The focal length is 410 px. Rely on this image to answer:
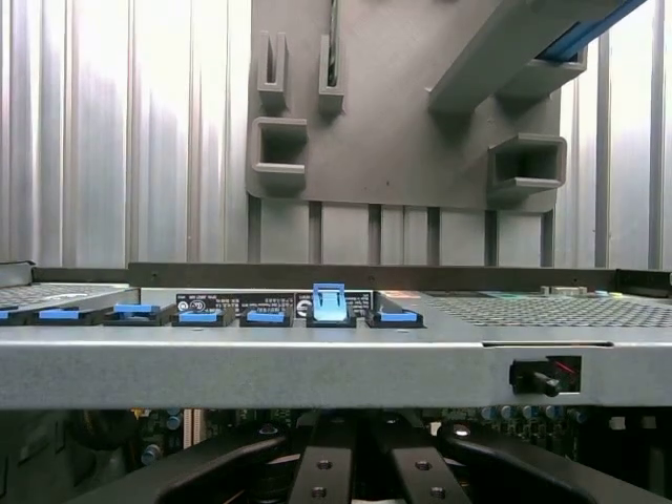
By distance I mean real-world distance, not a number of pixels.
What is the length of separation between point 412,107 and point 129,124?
185 mm

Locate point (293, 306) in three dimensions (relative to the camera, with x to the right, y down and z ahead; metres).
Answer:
(-0.026, 0.030, 0.254)

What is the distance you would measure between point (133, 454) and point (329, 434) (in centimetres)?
20.0

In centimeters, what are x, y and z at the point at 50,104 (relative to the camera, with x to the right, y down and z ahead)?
(-18.3, -9.8, 26.3)

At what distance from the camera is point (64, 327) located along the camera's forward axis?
0.388 feet

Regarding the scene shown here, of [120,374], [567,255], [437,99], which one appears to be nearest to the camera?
[120,374]

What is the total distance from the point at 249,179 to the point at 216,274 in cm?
6.5

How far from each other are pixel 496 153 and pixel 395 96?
2.98 inches

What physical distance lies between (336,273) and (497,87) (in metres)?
0.145

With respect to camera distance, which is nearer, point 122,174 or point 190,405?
point 190,405

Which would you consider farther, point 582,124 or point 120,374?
point 582,124

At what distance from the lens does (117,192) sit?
0.873 ft

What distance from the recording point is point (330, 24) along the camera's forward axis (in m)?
0.268

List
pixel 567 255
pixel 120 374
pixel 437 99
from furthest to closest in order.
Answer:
pixel 567 255
pixel 437 99
pixel 120 374

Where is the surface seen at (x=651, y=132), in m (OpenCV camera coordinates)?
(0.223, -0.087, 0.287)

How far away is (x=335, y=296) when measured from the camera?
14.6 centimetres

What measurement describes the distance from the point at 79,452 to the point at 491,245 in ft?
0.874

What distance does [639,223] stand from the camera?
11.29 inches

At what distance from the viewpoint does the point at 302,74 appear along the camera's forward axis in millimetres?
267

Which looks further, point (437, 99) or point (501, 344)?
point (437, 99)

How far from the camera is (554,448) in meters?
0.261

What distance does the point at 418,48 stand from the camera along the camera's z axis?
27.3 centimetres

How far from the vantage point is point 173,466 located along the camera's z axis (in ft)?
0.273
